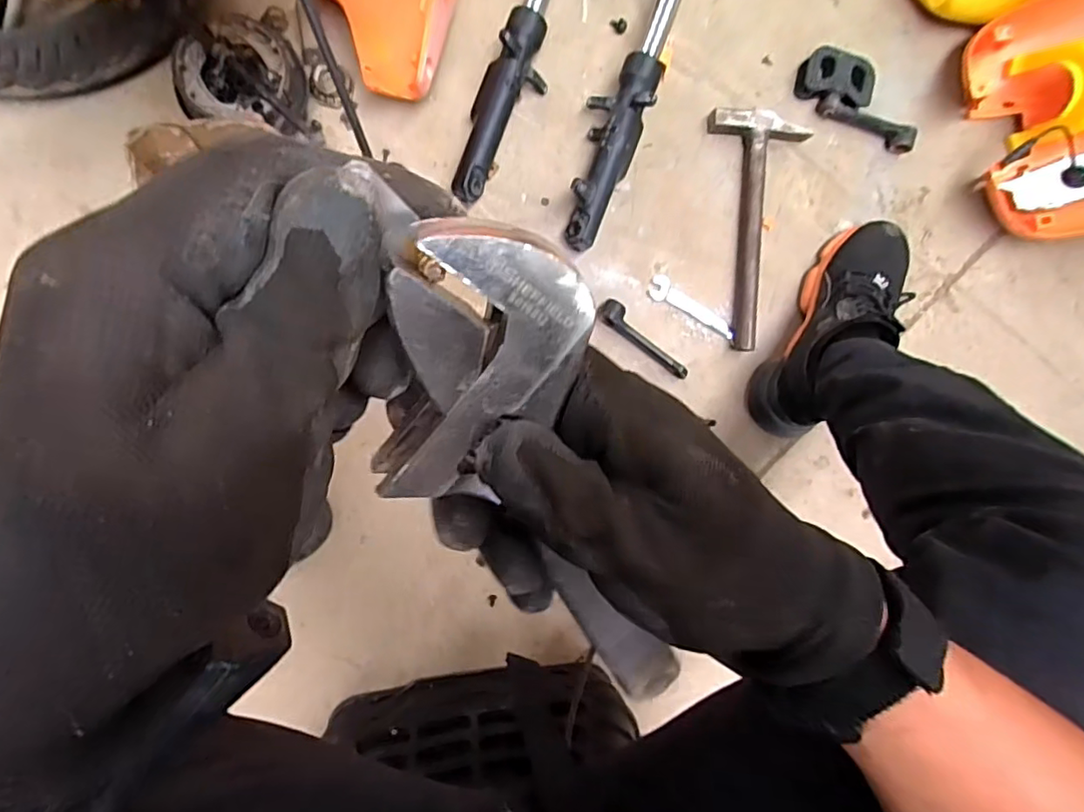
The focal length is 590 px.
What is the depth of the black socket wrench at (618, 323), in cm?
67.2
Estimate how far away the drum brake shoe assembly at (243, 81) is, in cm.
59.9
